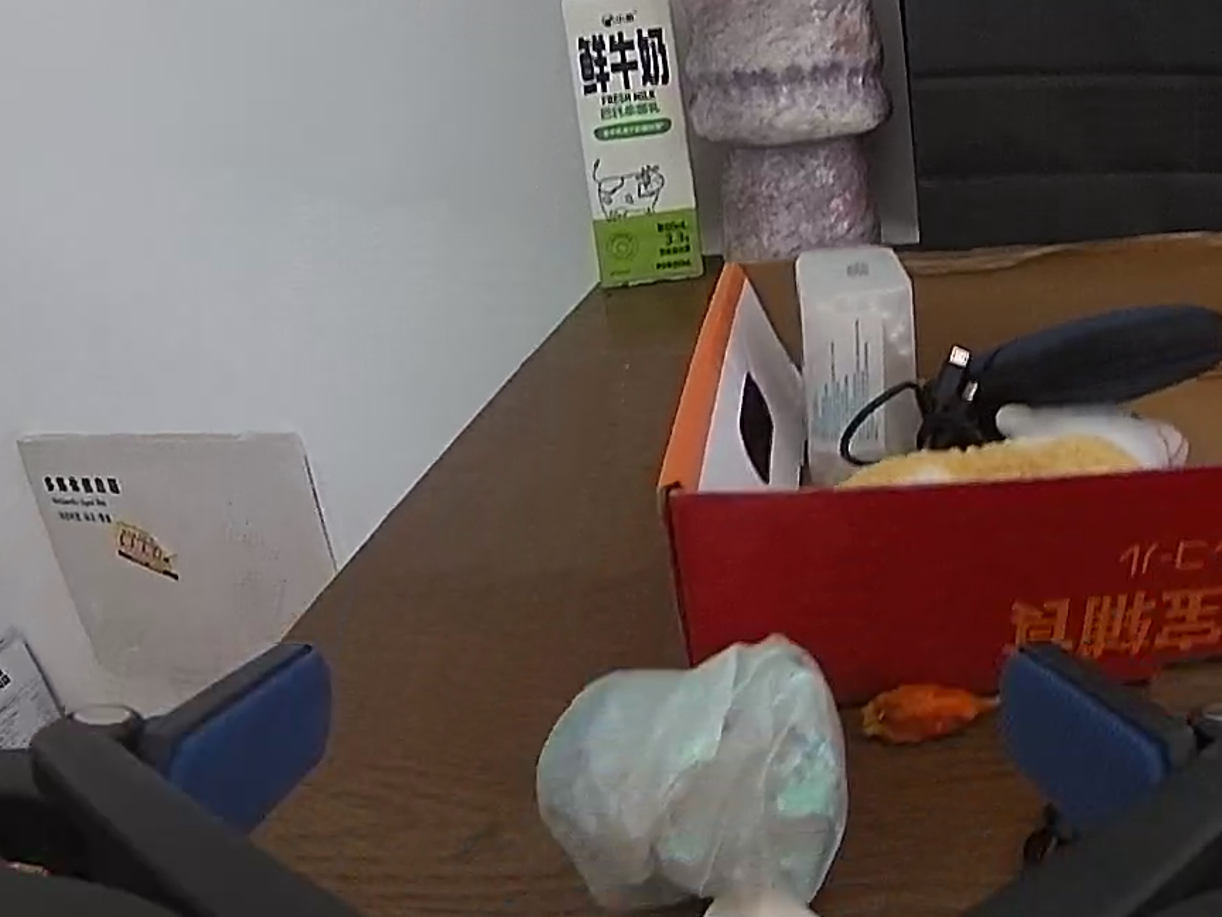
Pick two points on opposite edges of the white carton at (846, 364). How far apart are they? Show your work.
Physical size ~ 4.3 cm
Edge pixels: (800, 367), (915, 360)
Apparent size = sqrt((915 - 800)**2 + (367 - 360)**2) = 115 px
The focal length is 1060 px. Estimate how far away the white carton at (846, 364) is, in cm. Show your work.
Distance from the camera = focal length * physical size / apparent size = 1060 * 4.3 / 115 = 39.6 cm
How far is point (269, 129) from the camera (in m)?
0.868
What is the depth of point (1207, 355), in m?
0.333
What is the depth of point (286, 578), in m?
1.052
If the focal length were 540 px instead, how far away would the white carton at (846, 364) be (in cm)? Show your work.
Distance from the camera = focal length * physical size / apparent size = 540 * 4.3 / 115 = 20.2 cm
